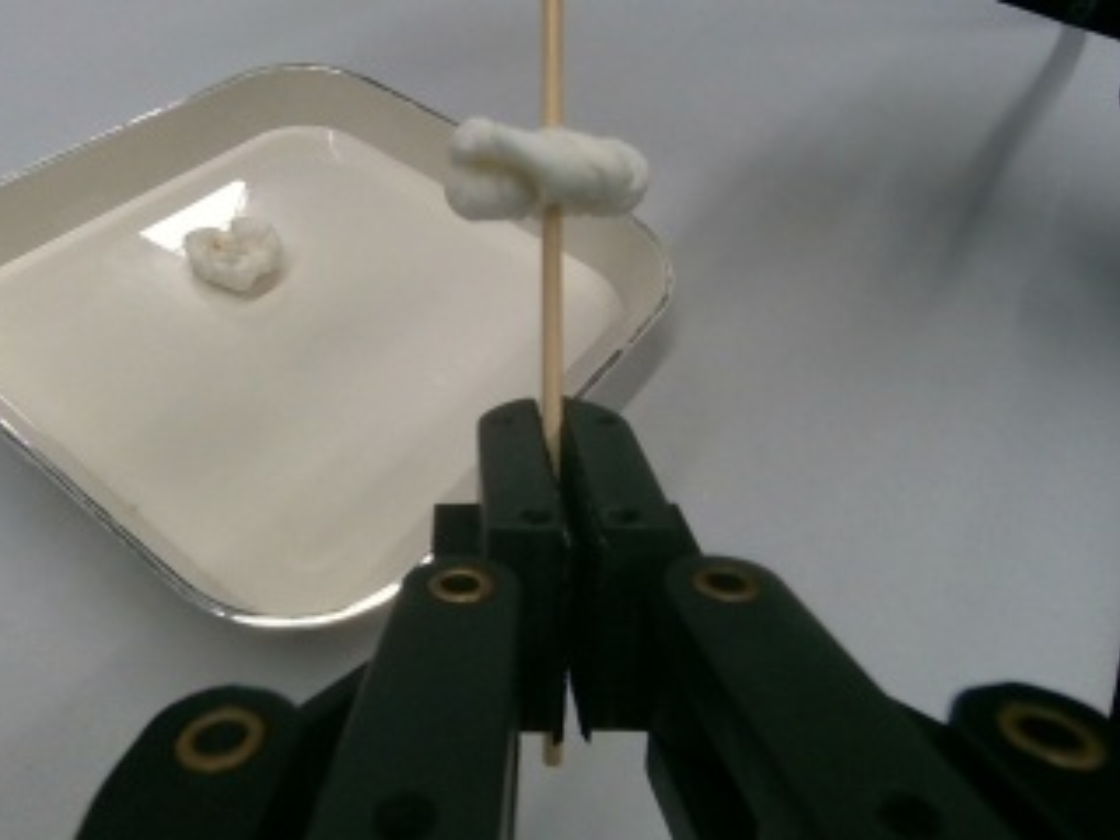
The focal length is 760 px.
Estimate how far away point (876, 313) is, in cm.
22.5
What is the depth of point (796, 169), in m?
0.270
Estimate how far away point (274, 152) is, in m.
0.240
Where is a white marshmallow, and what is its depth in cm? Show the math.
Pixel: (232, 253)
Opposite edges: (193, 268), (277, 245)
Size in pixels = sqrt((277 - 193)**2 + (268 - 245)**2) = 87 px
Actual size ~ 2.2 cm
Depth = focal length * actual size / size in pixels = 760 * 2.2 / 87 = 19.2 cm
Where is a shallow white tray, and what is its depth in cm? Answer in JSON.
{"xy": [250, 425], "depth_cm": 17.4}
